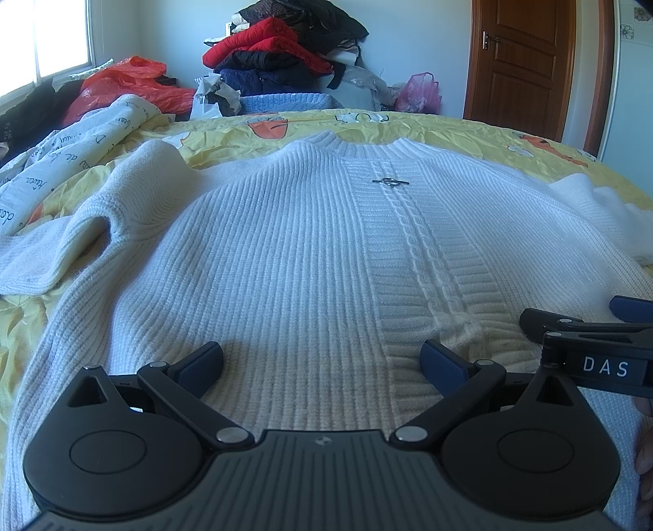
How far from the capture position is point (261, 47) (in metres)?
1.180

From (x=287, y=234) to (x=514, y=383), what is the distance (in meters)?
0.172

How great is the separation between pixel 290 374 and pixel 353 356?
31 millimetres

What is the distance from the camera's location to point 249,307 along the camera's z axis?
0.163 meters

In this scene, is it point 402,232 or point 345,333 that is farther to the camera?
point 402,232

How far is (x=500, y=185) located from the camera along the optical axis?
28.2 centimetres

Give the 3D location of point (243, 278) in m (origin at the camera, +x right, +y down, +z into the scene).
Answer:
(-0.047, 0.004, 0.179)

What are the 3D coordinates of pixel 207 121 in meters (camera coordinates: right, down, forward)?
(-0.242, -0.316, 0.552)

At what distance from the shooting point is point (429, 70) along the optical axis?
1681 mm

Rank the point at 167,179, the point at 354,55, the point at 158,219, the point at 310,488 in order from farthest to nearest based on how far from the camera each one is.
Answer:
the point at 354,55 → the point at 167,179 → the point at 158,219 → the point at 310,488

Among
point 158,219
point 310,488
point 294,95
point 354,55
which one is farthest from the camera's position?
point 354,55

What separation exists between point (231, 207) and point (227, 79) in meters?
1.399

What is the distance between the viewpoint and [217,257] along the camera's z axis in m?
0.192

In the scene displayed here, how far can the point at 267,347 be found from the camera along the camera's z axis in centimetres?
14.3

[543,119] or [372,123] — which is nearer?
[372,123]

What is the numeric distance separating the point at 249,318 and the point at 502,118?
7.853 feet

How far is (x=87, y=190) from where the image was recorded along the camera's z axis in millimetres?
297

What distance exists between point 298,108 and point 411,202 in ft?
1.781

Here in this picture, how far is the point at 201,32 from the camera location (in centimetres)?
166.7

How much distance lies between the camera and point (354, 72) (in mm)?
1467

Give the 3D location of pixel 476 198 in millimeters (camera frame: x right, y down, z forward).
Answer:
(149, -71, 262)

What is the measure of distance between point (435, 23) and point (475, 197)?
6.853 feet

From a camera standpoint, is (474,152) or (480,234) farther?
(474,152)
